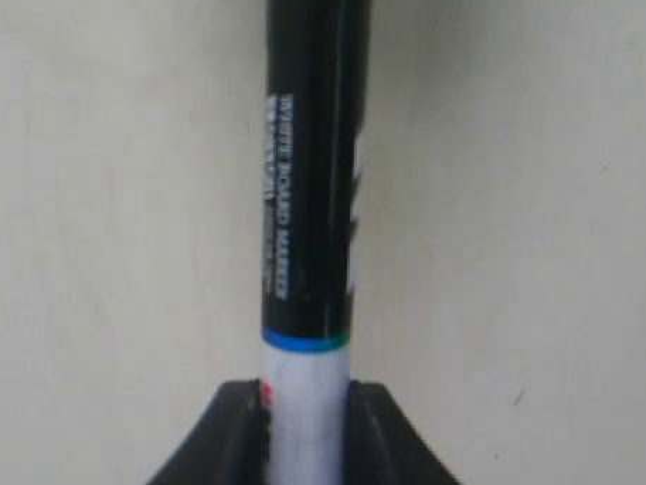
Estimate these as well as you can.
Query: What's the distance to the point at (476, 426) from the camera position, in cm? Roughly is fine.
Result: Looks like 17 cm.
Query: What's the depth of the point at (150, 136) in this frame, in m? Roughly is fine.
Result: Depth: 0.15 m.
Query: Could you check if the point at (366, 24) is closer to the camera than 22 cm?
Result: Yes
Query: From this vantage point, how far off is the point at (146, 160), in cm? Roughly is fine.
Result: About 15 cm.
